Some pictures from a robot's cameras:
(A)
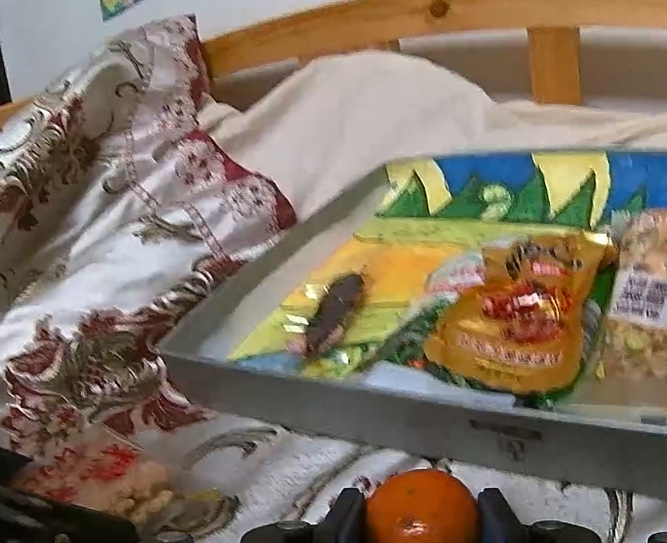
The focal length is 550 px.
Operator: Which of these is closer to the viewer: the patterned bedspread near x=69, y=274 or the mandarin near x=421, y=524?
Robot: The mandarin
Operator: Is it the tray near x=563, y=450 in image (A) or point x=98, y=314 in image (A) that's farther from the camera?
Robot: Point x=98, y=314 in image (A)
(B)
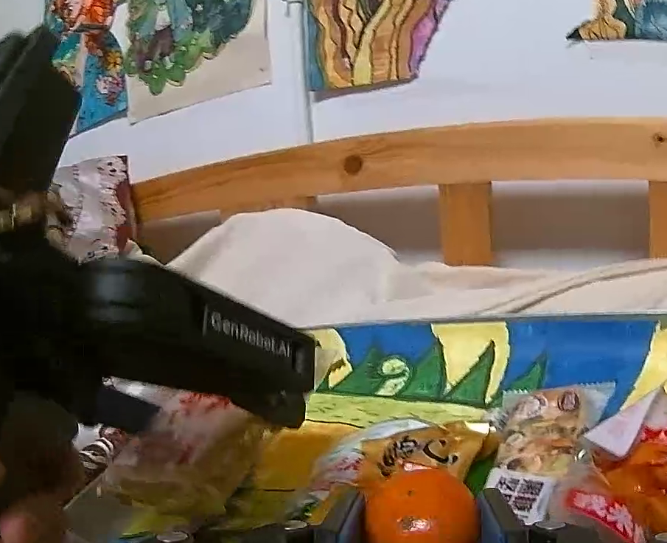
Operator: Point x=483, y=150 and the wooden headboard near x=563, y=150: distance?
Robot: Around 72 millimetres
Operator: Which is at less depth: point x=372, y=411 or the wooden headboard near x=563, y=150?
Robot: Point x=372, y=411
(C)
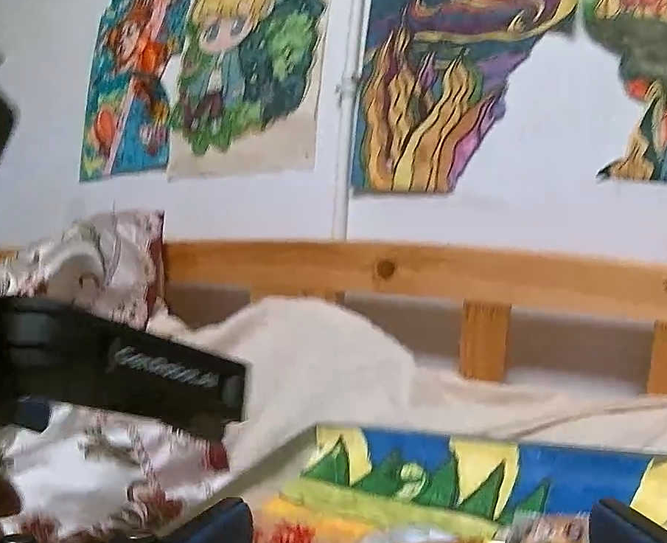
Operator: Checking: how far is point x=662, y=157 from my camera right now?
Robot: Around 497 millimetres
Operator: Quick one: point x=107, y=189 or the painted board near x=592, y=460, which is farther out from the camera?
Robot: Point x=107, y=189
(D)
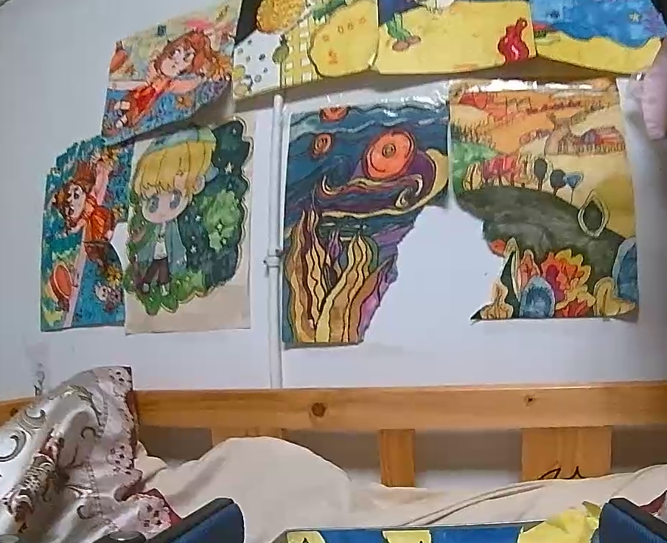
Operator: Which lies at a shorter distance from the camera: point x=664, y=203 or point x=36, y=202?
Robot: Point x=664, y=203
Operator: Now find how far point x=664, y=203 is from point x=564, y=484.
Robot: Around 422 millimetres
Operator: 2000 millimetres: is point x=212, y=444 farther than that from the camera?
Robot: No
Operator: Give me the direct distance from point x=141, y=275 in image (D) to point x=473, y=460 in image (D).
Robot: Around 641 millimetres
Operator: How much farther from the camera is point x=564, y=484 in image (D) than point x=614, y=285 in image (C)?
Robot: 111 millimetres
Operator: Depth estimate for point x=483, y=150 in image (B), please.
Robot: Around 474 millimetres
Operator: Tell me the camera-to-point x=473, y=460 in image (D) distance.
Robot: Around 681 millimetres
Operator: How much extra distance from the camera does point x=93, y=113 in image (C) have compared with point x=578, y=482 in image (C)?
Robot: Around 584 millimetres
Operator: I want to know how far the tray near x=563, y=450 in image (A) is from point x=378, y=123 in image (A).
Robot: Around 378 millimetres
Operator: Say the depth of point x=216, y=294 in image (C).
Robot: Around 692 millimetres
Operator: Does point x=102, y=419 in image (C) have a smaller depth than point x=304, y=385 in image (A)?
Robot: No
